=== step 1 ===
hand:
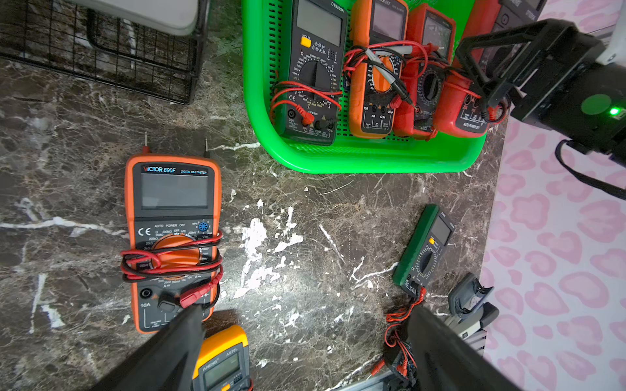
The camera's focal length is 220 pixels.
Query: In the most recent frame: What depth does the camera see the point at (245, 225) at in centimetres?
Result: Its depth is about 28.6cm.
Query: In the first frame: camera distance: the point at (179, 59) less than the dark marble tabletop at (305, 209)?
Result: Yep.
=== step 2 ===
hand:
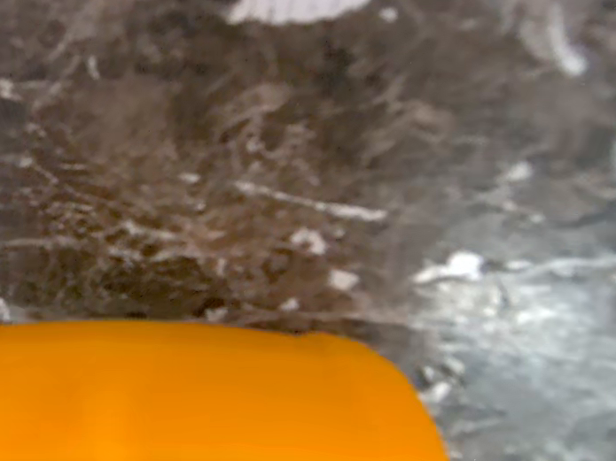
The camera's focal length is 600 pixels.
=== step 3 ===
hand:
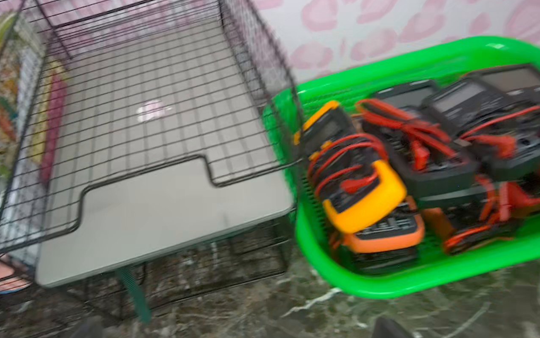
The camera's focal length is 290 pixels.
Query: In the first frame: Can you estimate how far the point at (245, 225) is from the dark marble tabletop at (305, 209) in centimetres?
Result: It's about 8.8cm.
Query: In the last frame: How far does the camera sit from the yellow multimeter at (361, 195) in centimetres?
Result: Depth: 26.4cm.
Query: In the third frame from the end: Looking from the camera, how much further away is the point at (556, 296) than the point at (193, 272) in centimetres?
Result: 32.5cm behind.
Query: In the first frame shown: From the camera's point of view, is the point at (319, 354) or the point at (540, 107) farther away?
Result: The point at (319, 354) is further away.
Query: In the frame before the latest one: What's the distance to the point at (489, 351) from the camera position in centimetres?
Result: The depth is 9.7cm.
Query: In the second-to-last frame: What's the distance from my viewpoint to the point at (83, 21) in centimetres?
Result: About 7.5cm from the camera.
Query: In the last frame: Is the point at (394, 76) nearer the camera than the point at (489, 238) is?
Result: Nope.
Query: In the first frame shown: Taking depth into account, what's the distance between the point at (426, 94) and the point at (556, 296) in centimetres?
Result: 62.3cm
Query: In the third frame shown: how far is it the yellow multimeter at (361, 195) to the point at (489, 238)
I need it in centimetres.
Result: Just about 15.4cm.
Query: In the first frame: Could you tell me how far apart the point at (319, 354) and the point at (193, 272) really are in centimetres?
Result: Around 27.2cm.
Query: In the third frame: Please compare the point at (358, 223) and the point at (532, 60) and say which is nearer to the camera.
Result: The point at (358, 223).
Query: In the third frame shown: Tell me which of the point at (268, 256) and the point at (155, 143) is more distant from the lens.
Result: Farther: the point at (268, 256)
